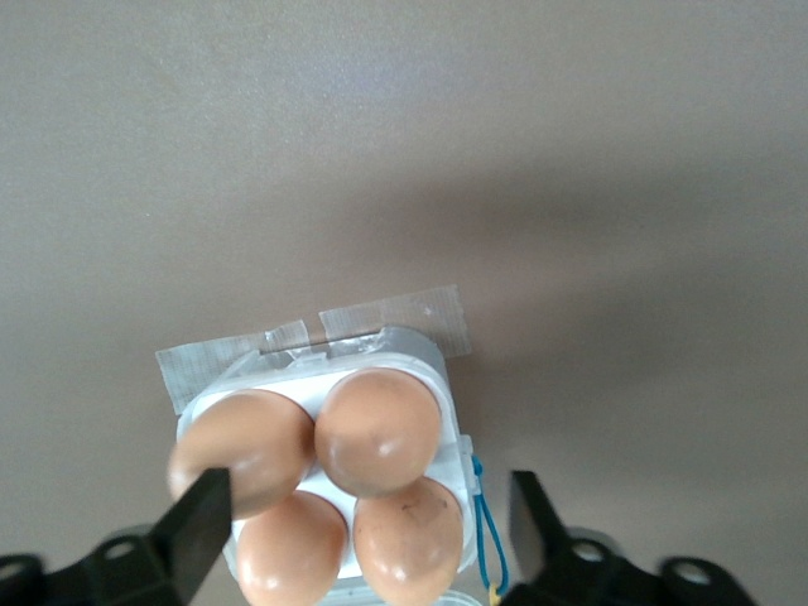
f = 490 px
The depth of the orange-brown egg seen at (376, 429) is 145 millimeters.
To fit around the orange-brown egg seen at (376, 429), the fingers should spread 39 millimeters.
